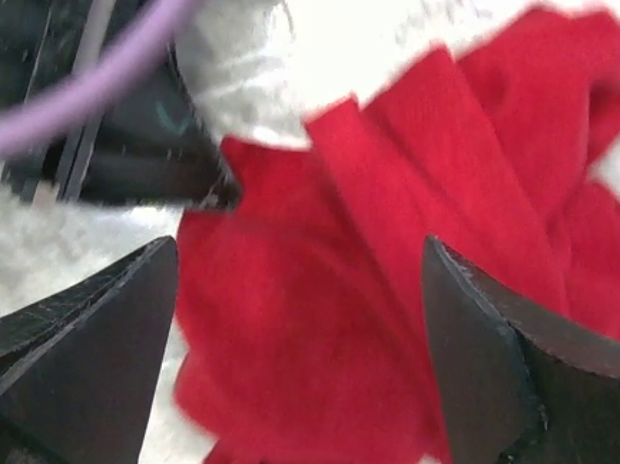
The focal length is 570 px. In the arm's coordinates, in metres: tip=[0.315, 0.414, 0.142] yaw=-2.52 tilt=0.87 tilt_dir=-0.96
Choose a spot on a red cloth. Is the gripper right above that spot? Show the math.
Red cloth: pixel (307, 370)
Spot straight below the gripper: (303, 229)
Gap right in the picture ~ 0.001 m
Gap up in the picture ~ -0.049 m
Picture right, in the arm's axes = (cos(yaw), sin(yaw)) = (cos(-2.52), sin(-2.52)) = (-0.813, -0.582)
Picture up, in the arm's axes = (-sin(yaw), cos(yaw)) = (0.582, -0.813)
Move = gap right * picture right + gap up * picture up = 0.001 * (-0.813, -0.582) + (-0.049) * (0.582, -0.813) = (-0.029, 0.039) m
Goal = tip + move = (0.315, 0.414) + (-0.029, 0.039) = (0.286, 0.453) m
Distance to move = sqrt((-0.029)**2 + 0.039**2) = 0.049 m
Lined up (within 0.02 m)? 0.049 >= 0.02, so no
